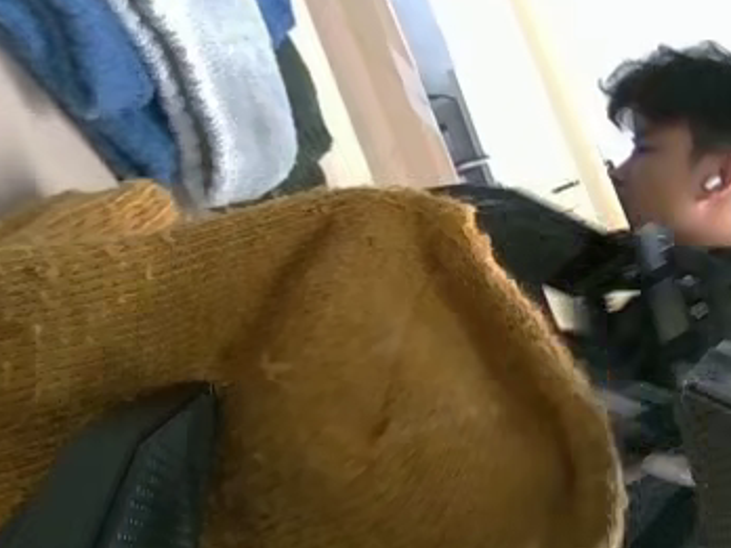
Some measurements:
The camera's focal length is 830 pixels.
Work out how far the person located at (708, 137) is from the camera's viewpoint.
0.949 m
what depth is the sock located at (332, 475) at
0.101 m
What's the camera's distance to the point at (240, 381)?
0.105 m
